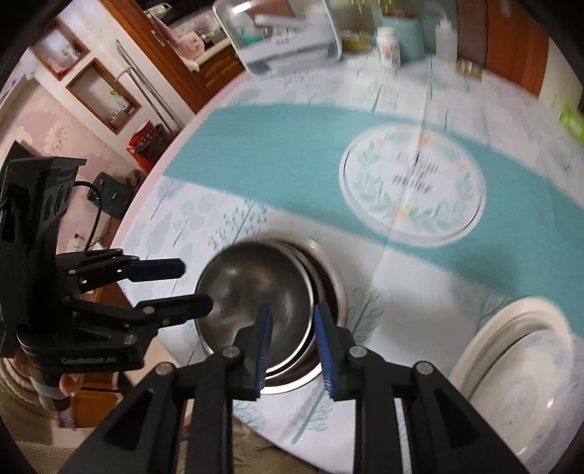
Q: How far apart, point to point, are the point at column 424, row 122 and the point at column 257, row 417?
1. 79 cm
2. 47 cm
3. 133 cm
4. 223 cm
A: 2
Q: Next, the distance between the point at column 128, row 314 and the point at column 382, row 316.
1. 38 cm
2. 21 cm
A: 2
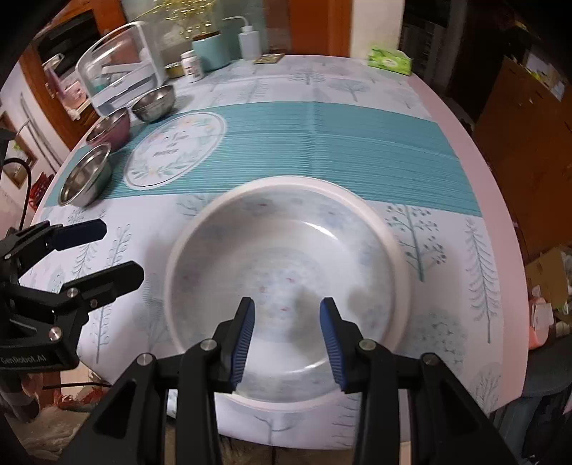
Q: How far apart, point to point, are the point at column 376, row 132 and the point at column 112, row 347?
1. 28 cm
2. 47 cm
A: 2
Q: Next, the distance between the point at column 252, row 308 and the point at column 245, row 411.
1. 25 cm
2. 12 cm
A: 2
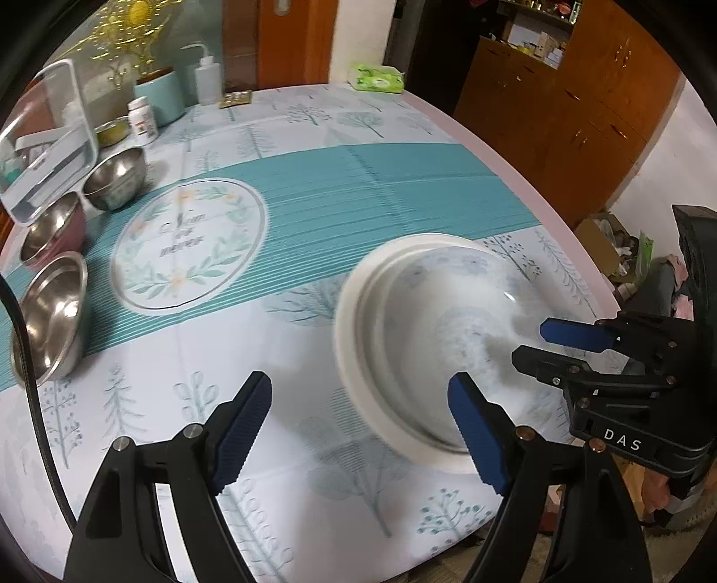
Q: How far apart, point to point, are the point at column 555, row 160 and the point at column 519, row 375?
1. 175 cm
2. 711 cm
3. 87 cm
4. 352 cm
A: 1
Q: Next, the distance between the point at column 225, row 386 and the point at column 575, row 206.
1. 186 cm
2. 81 cm
3. 123 cm
A: 1
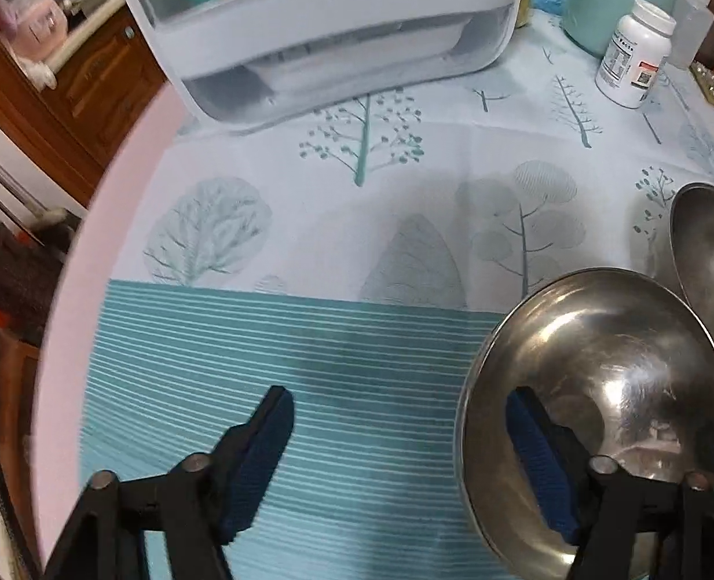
Q: How far apart, point to point, are the point at column 169, row 432 and the point at column 681, row 138?
1. 26 cm
2. 46 cm
A: 2
Q: Next, the distance between the point at column 552, row 370 and the point at column 96, row 209.
1. 35 cm
2. 20 cm
A: 1
